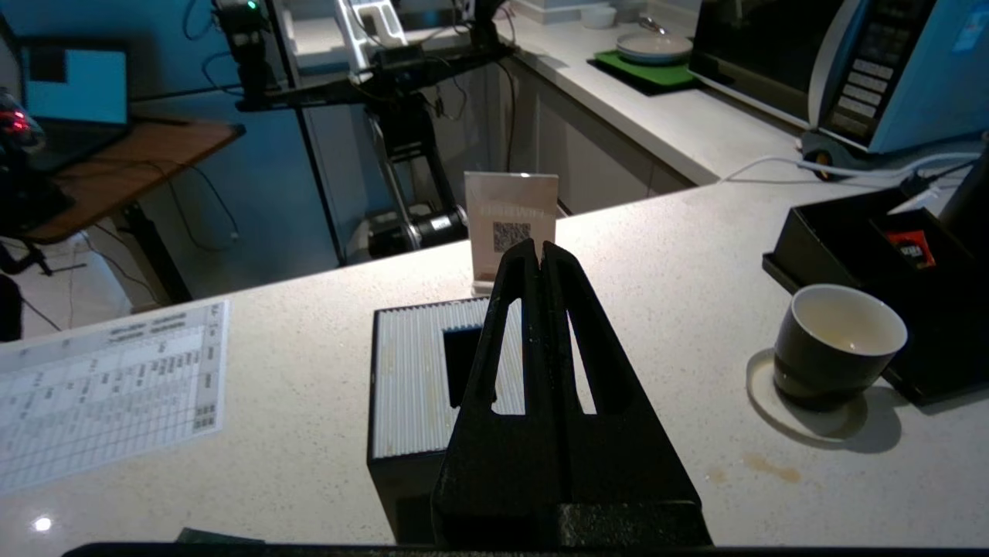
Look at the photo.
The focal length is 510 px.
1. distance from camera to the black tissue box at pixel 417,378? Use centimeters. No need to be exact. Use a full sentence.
The camera sees the black tissue box at pixel 417,378 at a depth of 34cm.
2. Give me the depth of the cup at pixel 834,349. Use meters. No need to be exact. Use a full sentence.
The estimated depth of the cup at pixel 834,349 from the camera is 0.42m.
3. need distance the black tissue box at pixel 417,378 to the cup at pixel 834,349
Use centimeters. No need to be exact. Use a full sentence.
The real-world distance between the black tissue box at pixel 417,378 and the cup at pixel 834,349 is approximately 34cm.
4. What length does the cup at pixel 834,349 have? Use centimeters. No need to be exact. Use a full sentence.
Judging from the image, the cup at pixel 834,349 is about 12cm long.
